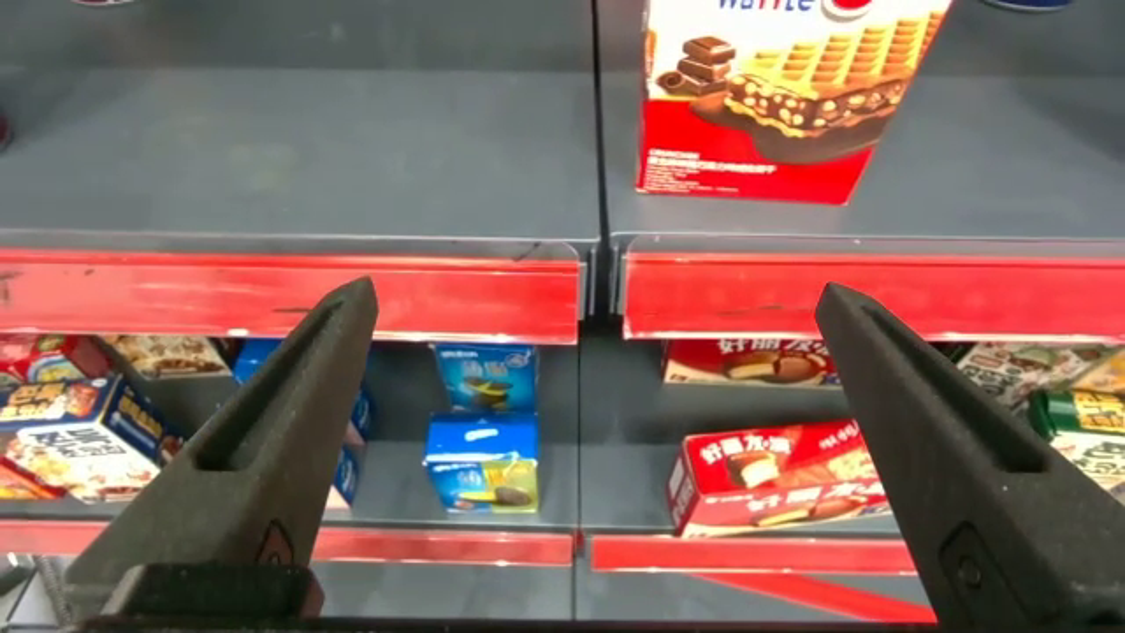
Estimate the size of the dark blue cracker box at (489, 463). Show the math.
True size ≈ 9.8 cm
Opposite edges: (424, 463), (537, 463)
Apparent size = 537 - 424 = 113 px
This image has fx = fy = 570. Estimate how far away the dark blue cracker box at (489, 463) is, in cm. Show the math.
Distance from the camera = focal length · true size / apparent size = 570 · 9.8 / 113 = 49.4 cm
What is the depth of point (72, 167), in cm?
28.1
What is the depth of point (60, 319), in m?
0.261
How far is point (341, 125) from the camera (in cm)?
30.1
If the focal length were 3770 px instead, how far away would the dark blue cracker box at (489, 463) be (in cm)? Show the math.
Distance from the camera = focal length · true size / apparent size = 3770 · 9.8 / 113 = 327.0 cm
